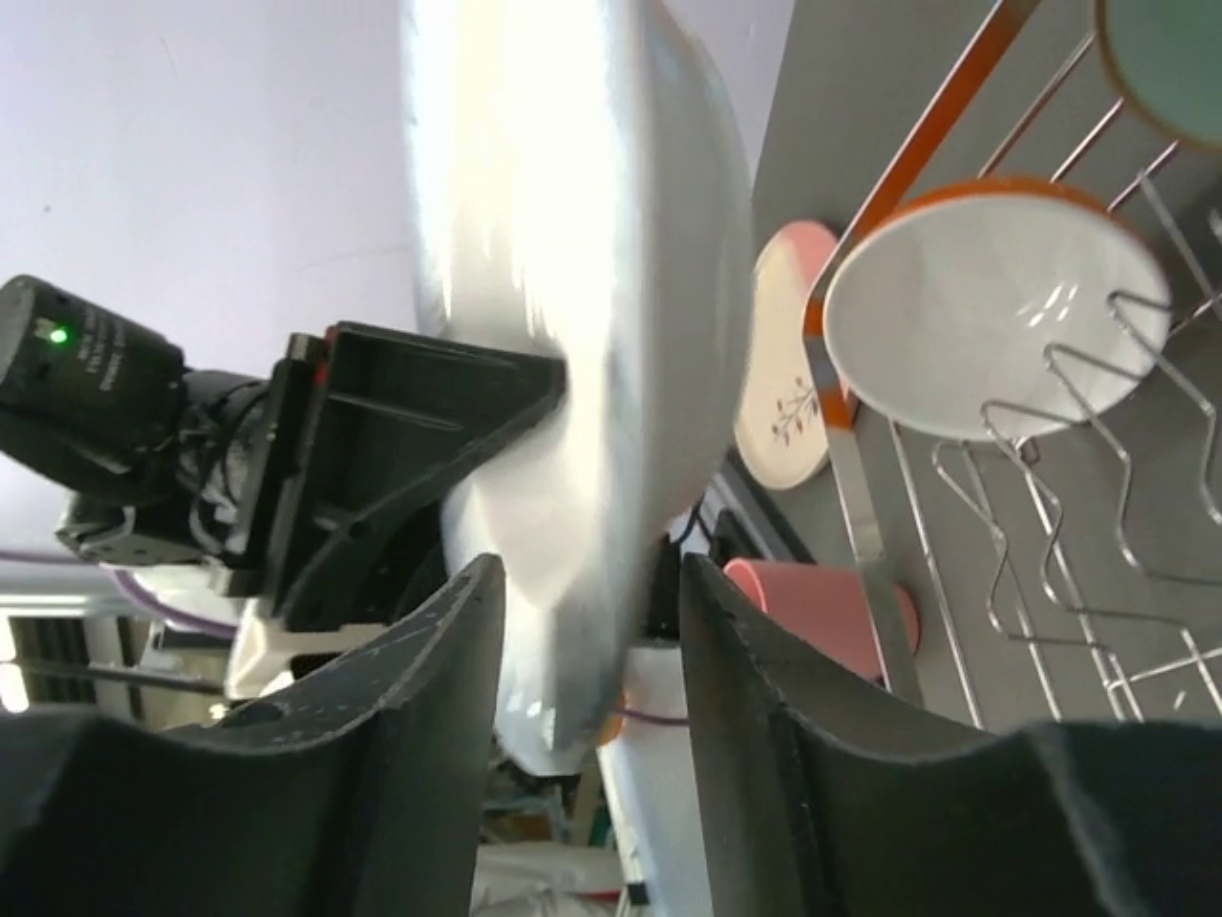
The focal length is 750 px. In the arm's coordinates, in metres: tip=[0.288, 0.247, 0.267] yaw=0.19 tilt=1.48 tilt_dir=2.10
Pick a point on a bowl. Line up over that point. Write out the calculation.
Bowl: at (986, 272)
Going straight down, the gripper lands at: (601, 566)
Offset right in the image ~ -0.054 m, after correcting for the viewing angle (in raw pixels, the point is right of the landing spot)
Offset up in the image ~ 0.137 m
Image right, in the arm's axes = (cos(yaw), sin(yaw)) = (cos(0.19), sin(0.19)) = (0.982, 0.189)
Image up, in the arm's axes = (-sin(yaw), cos(yaw)) = (-0.189, 0.982)
Move = offset right * image right + offset up * image up = -0.054 * (0.982, 0.189) + 0.137 * (-0.189, 0.982) = (-0.079, 0.124) m
New position = tip + move = (0.288, 0.247) + (-0.079, 0.124) = (0.209, 0.371) m
Distance to move = sqrt((-0.079)**2 + 0.124**2) = 0.147 m
Lined up to begin with (within 0.02 m)? 0.147 >= 0.02, so no
